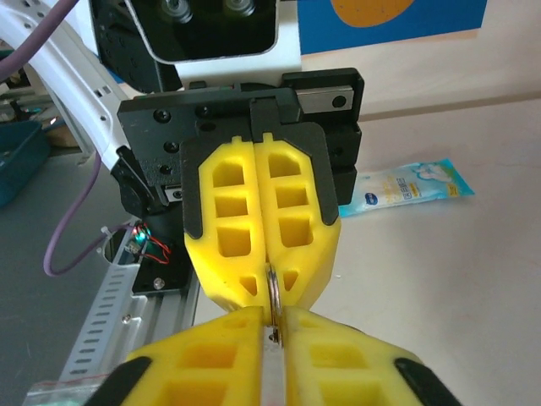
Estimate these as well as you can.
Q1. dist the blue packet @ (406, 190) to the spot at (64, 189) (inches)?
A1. 22.9

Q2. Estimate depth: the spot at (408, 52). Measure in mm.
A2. 615

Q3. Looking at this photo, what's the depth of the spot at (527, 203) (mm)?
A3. 423

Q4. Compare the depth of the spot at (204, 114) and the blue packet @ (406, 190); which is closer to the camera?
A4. spot at (204, 114)

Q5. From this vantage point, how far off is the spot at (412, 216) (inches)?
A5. 17.1

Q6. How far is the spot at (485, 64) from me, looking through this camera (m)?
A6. 0.630

